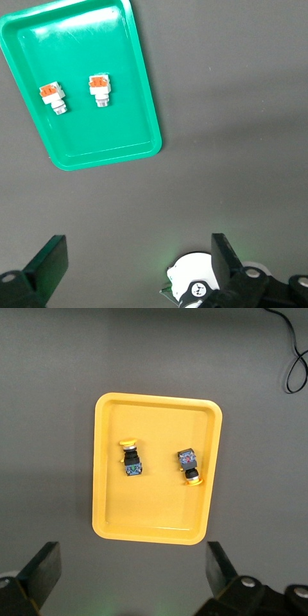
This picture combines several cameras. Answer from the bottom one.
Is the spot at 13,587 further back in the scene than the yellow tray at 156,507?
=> no
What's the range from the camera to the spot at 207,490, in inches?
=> ~21.9 inches
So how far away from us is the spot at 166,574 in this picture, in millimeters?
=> ~634 millimeters
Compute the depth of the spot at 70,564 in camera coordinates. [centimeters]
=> ~62.6 centimeters
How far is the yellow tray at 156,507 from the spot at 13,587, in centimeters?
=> ~49.9 centimeters
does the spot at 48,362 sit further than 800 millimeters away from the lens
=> no
